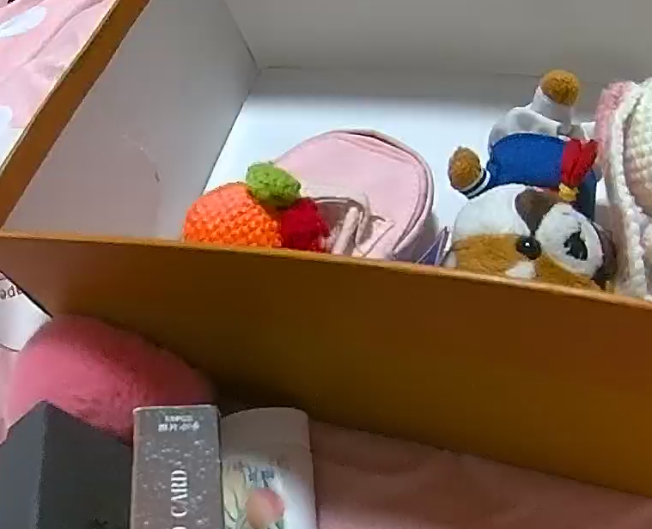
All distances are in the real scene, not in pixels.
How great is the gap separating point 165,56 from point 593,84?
0.720ft

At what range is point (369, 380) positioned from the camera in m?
0.200

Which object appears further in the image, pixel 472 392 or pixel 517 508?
pixel 517 508

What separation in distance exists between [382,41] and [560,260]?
7.62 inches

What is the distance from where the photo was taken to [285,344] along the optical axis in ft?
0.649

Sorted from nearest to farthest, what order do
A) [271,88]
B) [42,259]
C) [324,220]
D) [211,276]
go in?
[211,276]
[42,259]
[324,220]
[271,88]

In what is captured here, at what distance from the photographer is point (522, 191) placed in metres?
0.214

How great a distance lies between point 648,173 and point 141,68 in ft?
0.718

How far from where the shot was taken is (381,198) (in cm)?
26.4

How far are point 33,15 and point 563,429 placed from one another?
532 millimetres

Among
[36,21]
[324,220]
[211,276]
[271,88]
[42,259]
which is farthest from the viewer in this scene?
[36,21]

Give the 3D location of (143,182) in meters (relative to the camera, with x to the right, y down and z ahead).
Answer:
(-0.083, -0.040, 0.290)

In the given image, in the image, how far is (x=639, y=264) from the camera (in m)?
0.189

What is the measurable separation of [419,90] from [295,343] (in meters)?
0.202

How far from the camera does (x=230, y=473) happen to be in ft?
0.717

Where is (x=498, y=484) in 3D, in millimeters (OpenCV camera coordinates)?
(65, 76, 218)

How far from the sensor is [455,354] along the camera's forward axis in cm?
16.7

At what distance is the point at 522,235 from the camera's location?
0.204 metres

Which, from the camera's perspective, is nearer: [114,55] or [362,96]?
[114,55]

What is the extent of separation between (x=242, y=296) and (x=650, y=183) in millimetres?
141

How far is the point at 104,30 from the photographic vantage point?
258 millimetres

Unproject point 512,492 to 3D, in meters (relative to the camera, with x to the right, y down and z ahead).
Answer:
(0.070, 0.078, 0.215)
